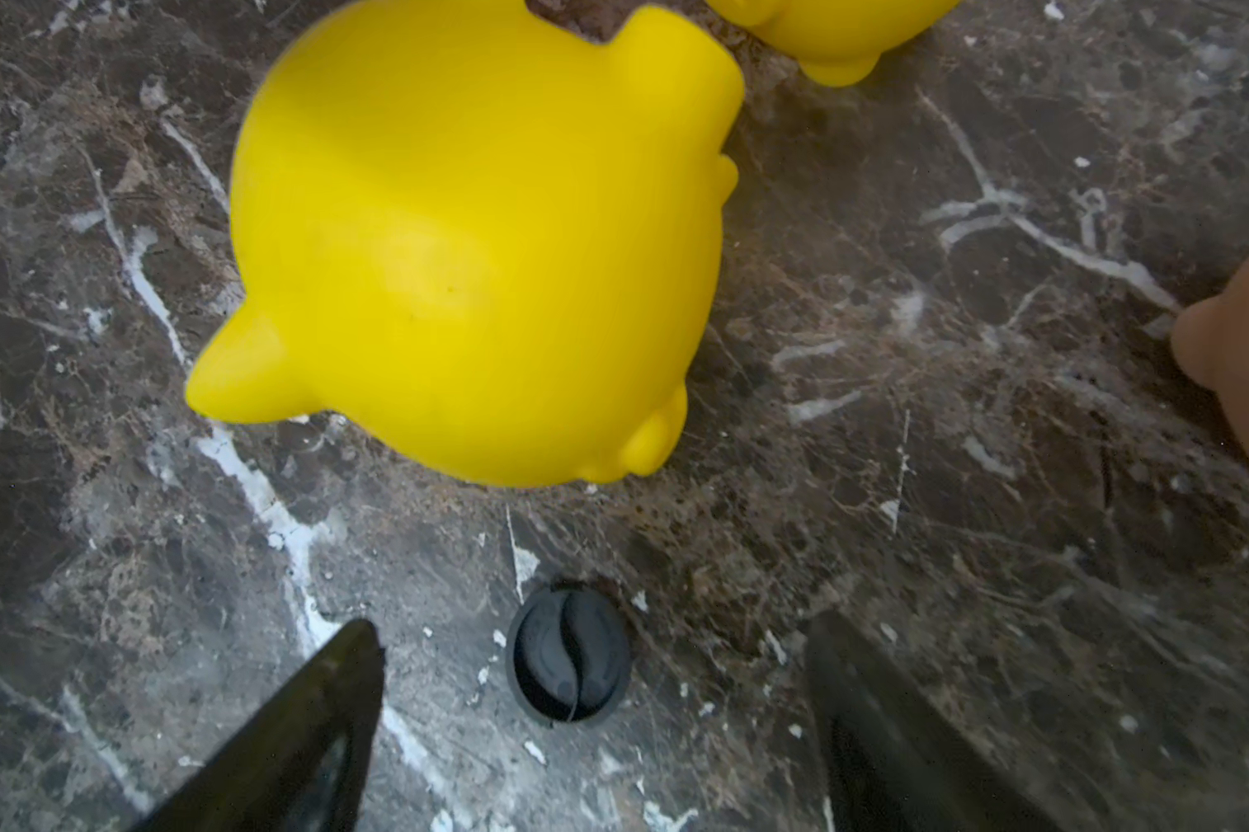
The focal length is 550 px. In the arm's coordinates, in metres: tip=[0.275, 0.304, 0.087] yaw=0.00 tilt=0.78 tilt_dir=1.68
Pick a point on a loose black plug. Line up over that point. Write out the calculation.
Loose black plug: pixel (569, 652)
Spot straight below the gripper: (622, 598)
Gap right in the picture ≈ -0.016 m
Gap up in the picture ≈ -0.014 m
Picture right, in the arm's axes = (cos(yaw), sin(yaw)) = (cos(0.00), sin(0.00)) = (1.000, 0.000)
Picture up, in the arm's axes = (-sin(yaw), cos(yaw)) = (0.000, 1.000)
Move = gap right × picture right + gap up × picture up = -0.016 × (1.000, 0.000) + (-0.014) × (0.000, 1.000) = (-0.016, -0.014) m
New position = tip + move = (0.275, 0.304) + (-0.016, -0.014) = (0.259, 0.290) m
Distance to move = √((-0.016)² + (-0.014)²) = 0.021 m
Already lined up (within 0.02 m)? 0.021 ≥ 0.02, so no
